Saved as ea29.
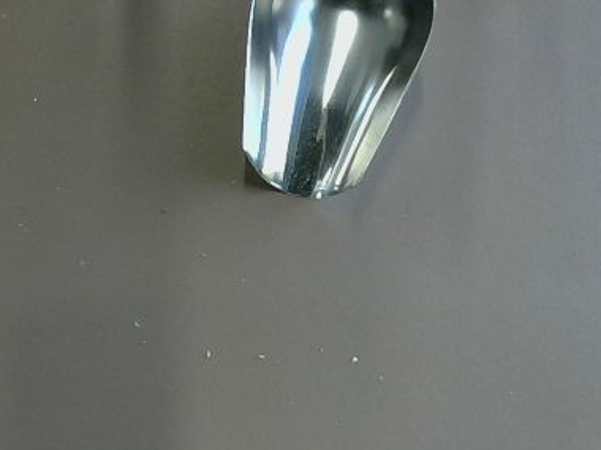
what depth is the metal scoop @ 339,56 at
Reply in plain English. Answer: I'd say 40.2 cm.
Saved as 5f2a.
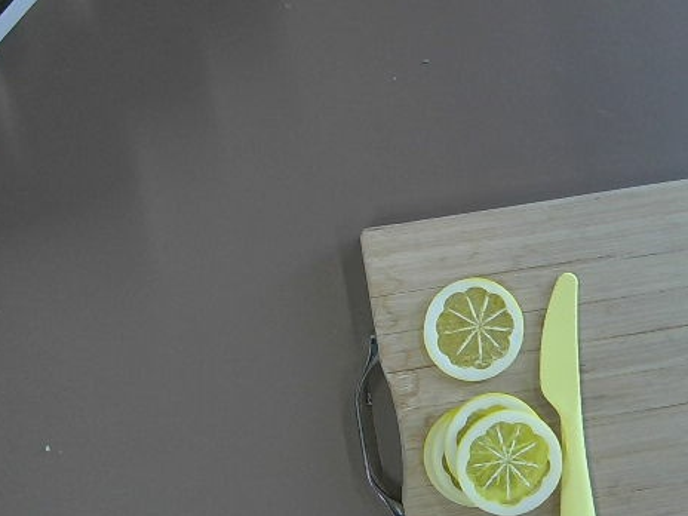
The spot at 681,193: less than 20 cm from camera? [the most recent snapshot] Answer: no
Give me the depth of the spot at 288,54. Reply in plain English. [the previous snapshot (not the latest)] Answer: 40.0 cm or so.
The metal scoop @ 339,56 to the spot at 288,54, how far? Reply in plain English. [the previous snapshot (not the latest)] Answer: About 2.8 cm apart.
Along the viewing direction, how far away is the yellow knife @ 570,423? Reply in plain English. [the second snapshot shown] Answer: The camera is 38.2 cm from the yellow knife @ 570,423.
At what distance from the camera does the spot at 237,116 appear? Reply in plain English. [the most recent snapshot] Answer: The depth is 42.1 cm.
